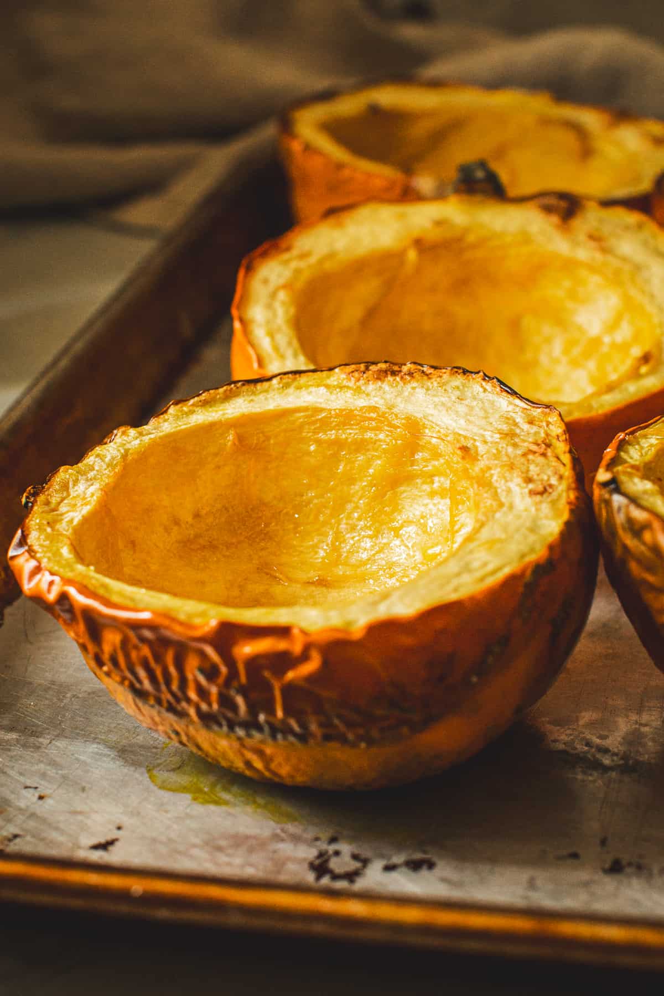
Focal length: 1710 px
As far as I can tell, pixel x=390, y=557 is 0.444 meters from the camera.
The camera's distance to pixel x=491, y=195 is greater than its distance to pixel x=317, y=799 by 0.168 meters.
The olive oil puddle appears at a camera distance of 0.413 meters.
The dark burn mark on tray at x=335, y=872 lies at roughly 0.383 meters from the camera.
The straight-line distance between the dark burn mark on tray at x=335, y=872 and the olive oil puddle at x=215, y=785 is 0.044 meters.
The distance from the camera to pixel x=207, y=626 is 0.370 meters.
Going straight from pixel x=390, y=557 to pixel x=491, y=195 covers 0.178 meters.
